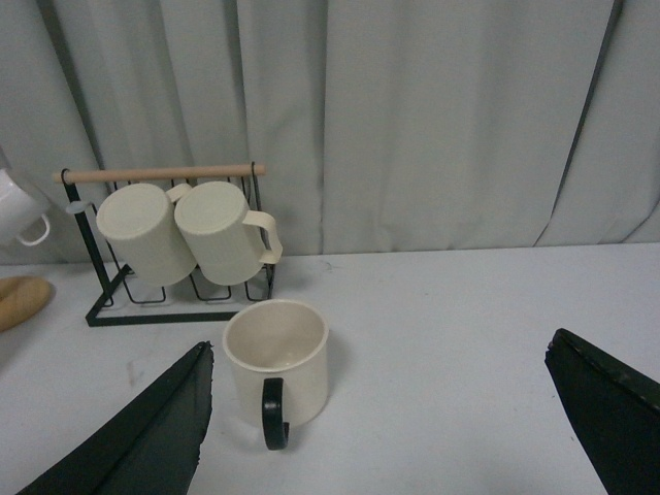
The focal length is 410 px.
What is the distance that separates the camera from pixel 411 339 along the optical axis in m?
0.47

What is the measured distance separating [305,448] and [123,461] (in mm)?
327

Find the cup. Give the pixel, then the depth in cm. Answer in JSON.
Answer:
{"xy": [275, 355], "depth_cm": 44.0}

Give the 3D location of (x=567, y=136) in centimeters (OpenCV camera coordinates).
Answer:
(30.3, -14.8, 52.0)

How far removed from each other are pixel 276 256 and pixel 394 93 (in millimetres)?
236

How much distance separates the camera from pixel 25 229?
0.51 m

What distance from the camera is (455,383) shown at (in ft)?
1.38

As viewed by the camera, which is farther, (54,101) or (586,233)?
(586,233)

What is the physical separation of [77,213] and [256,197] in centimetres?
20.2

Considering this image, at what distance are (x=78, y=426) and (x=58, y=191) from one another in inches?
12.57

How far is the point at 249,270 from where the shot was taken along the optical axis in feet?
1.55

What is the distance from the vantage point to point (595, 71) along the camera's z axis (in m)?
0.48

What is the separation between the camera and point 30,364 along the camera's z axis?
452 mm

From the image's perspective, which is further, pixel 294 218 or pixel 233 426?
pixel 294 218

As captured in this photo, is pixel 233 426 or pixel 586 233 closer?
pixel 233 426

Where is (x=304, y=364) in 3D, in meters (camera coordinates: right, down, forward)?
(-0.021, 0.090, 0.330)

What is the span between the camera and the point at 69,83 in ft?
1.59

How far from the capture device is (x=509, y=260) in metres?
0.62
